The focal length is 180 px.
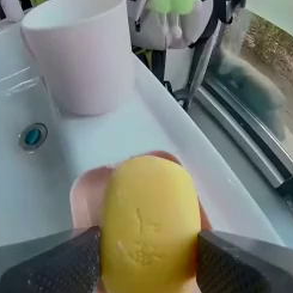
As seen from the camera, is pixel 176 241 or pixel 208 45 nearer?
pixel 176 241

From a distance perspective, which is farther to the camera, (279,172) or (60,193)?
(279,172)

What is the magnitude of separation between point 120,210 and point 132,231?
0.042ft

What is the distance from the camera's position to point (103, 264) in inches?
3.56

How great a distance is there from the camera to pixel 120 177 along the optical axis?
0.319 ft

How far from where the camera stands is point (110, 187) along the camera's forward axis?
0.098 meters

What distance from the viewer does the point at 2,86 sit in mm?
359

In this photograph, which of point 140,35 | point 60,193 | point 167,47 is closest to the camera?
point 60,193

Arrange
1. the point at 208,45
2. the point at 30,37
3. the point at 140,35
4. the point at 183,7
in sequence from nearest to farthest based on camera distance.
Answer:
1. the point at 30,37
2. the point at 183,7
3. the point at 140,35
4. the point at 208,45

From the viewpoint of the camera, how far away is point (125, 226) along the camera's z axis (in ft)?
0.292

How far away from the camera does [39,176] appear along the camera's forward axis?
0.293 m

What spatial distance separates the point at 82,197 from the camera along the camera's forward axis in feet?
0.398

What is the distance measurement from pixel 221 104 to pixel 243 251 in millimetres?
1264

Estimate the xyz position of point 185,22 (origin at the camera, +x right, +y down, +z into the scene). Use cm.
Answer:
(9.0, -29.1, 36.7)

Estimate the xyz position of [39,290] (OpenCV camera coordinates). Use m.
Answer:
(-0.039, 0.052, 0.050)

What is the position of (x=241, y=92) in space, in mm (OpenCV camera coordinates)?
(607, -348, 1055)

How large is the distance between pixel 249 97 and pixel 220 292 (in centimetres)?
119.0

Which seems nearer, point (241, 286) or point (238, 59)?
point (241, 286)

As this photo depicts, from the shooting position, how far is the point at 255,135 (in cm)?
102.2

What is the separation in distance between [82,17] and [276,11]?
0.865 meters

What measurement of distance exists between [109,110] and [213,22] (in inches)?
18.11

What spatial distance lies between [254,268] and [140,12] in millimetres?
468

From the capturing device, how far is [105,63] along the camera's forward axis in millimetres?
133
